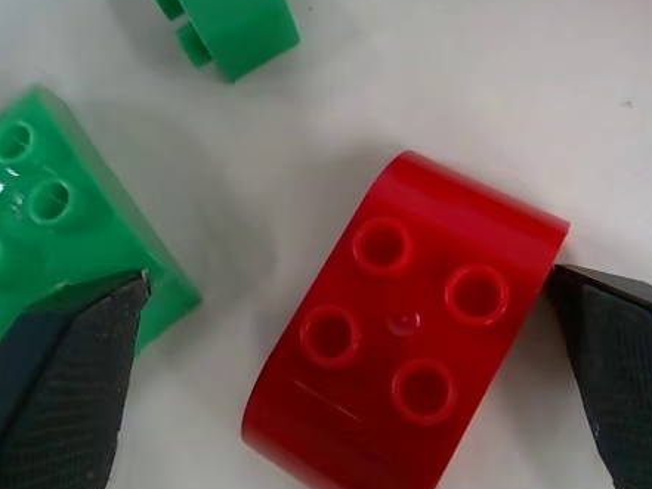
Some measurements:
What's the depth of the red block at pixel (410,336) in this frame? Answer in centimeters. Answer: I'd say 8.7 centimeters.
Please tell me the depth of the surface at (231,359) as seen from the camera. Answer in centimeters. Answer: Looks like 11.0 centimeters.
Tell me the distance from the camera to the large green block at pixel (51,219). Answer in centimeters. Answer: 10.5 centimeters from the camera.
Is the surface at (262,113) less than 30 centimeters out from the lens? Answer: Yes.
Of the two, the surface at (370,138) and the surface at (305,358), which is closest to the camera? Answer: The surface at (305,358) is closest.
Depth to the surface at (71,166), please. Answer in centimeters. Answer: 11.0 centimeters or so.
Compute the depth of the surface at (493,87) in camera coordinates. Answer in centimeters. Answer: 11.4 centimeters or so.
